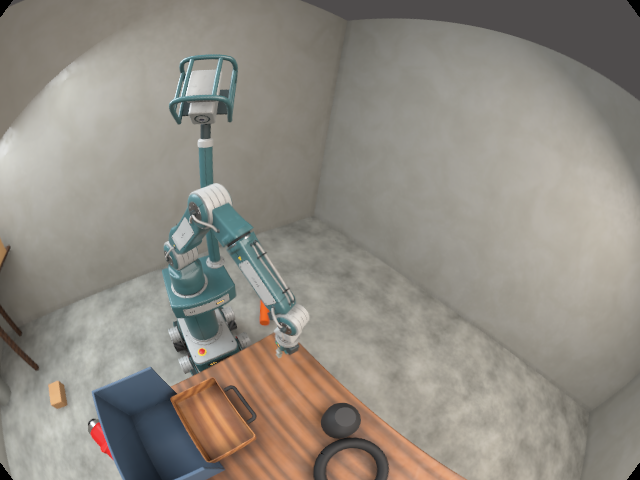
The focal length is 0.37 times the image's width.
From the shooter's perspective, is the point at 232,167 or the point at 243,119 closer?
the point at 243,119

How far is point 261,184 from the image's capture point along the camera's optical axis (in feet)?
7.780

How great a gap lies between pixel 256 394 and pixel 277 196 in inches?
88.75

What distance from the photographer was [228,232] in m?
0.501

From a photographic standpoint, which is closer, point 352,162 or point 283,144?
point 283,144

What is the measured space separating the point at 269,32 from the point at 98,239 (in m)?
2.301

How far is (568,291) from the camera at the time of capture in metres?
1.139

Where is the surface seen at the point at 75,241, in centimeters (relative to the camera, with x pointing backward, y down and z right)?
(-117.4, 1.2, -200.5)

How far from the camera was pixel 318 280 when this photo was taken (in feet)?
7.294

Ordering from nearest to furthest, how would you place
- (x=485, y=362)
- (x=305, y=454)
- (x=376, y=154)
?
(x=305, y=454), (x=485, y=362), (x=376, y=154)

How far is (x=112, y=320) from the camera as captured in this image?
4.398 ft

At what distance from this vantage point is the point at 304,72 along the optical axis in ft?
6.363

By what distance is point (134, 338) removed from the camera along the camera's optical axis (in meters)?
1.300

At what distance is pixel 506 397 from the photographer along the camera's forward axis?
48.88 inches

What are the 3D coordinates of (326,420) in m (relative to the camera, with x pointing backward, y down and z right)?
(-0.519, 0.502, 0.018)

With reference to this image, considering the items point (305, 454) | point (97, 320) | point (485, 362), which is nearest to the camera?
point (305, 454)

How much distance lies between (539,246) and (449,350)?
1180mm

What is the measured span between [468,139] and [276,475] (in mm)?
2287

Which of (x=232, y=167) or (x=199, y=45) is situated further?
(x=232, y=167)

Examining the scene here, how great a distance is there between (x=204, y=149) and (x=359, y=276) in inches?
77.26

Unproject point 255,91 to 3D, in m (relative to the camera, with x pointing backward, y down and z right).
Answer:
(-1.746, -1.320, -0.573)

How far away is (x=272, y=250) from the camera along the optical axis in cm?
248.9

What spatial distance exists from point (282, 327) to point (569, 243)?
213.5cm
